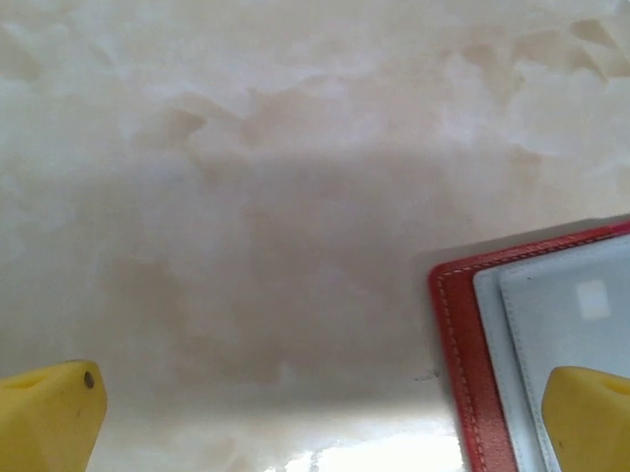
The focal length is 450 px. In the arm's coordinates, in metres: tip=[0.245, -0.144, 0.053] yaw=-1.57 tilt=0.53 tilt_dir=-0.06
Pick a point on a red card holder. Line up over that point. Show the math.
Red card holder: at (487, 441)
Going straight down, the gripper lands at: (319, 346)
Offset right in the image ≈ 0.051 m
Offset up in the image ≈ -0.028 m
Image right, in the arm's axes = (cos(yaw), sin(yaw)) = (cos(-1.57), sin(-1.57)) = (0.001, -1.000)
Image up, in the arm's axes = (-sin(yaw), cos(yaw)) = (1.000, 0.001)
Move = offset right × image right + offset up × image up = 0.051 × (0.001, -1.000) + (-0.028) × (1.000, 0.001) = (-0.028, -0.051) m
New position = tip + move = (0.245, -0.144) + (-0.028, -0.051) = (0.217, -0.195) m
Distance to move = √((-0.028)² + (-0.051)²) = 0.058 m
Lined up before moving (within 0.02 m)? 0.058 ≥ 0.02, so no
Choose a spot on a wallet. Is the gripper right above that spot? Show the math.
Wallet: at (594, 299)
Going straight down, the gripper lands at: (319, 346)
Offset right in the image ≈ 0.084 m
Offset up in the image ≈ 0.015 m
Image right, in the arm's axes = (cos(yaw), sin(yaw)) = (cos(-1.57), sin(-1.57)) = (0.001, -1.000)
Image up, in the arm's axes = (-sin(yaw), cos(yaw)) = (1.000, 0.001)
Move = offset right × image right + offset up × image up = 0.084 × (0.001, -1.000) + 0.015 × (1.000, 0.001) = (0.015, -0.084) m
New position = tip + move = (0.245, -0.144) + (0.015, -0.084) = (0.260, -0.228) m
Distance to move = √(0.015² + (-0.084)²) = 0.085 m
Lined up (within 0.02 m)? 0.085 ≥ 0.02, so no
